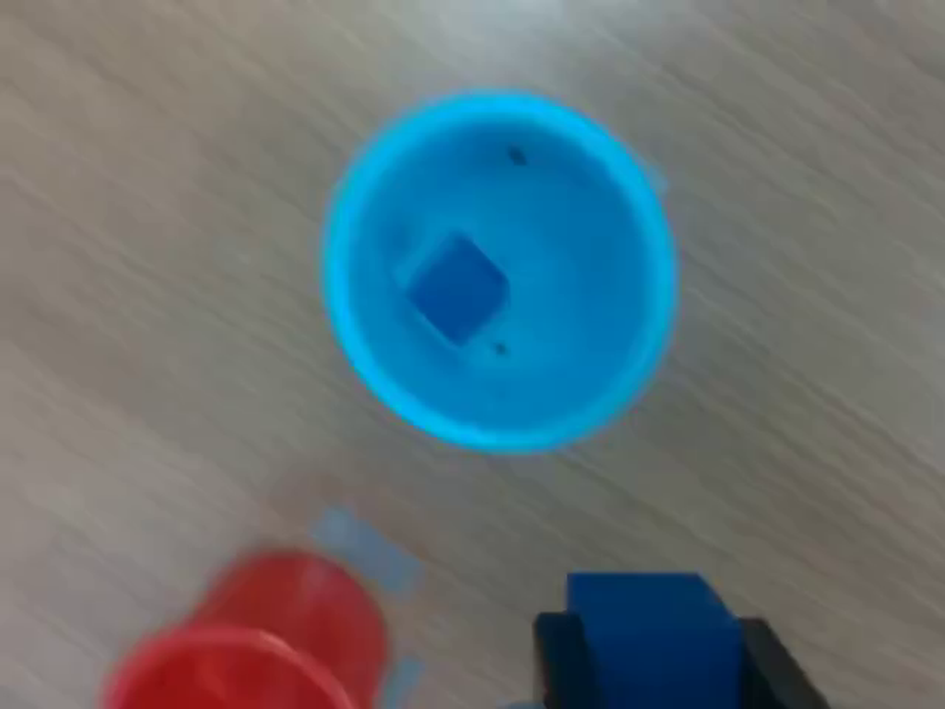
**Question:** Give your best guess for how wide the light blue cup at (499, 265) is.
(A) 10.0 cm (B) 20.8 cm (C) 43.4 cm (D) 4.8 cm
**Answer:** A

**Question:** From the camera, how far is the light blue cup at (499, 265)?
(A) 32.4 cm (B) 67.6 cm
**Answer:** A

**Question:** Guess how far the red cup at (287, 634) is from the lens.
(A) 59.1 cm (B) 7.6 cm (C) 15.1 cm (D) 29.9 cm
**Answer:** D

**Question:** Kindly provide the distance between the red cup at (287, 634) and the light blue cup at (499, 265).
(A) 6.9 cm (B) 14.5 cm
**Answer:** B

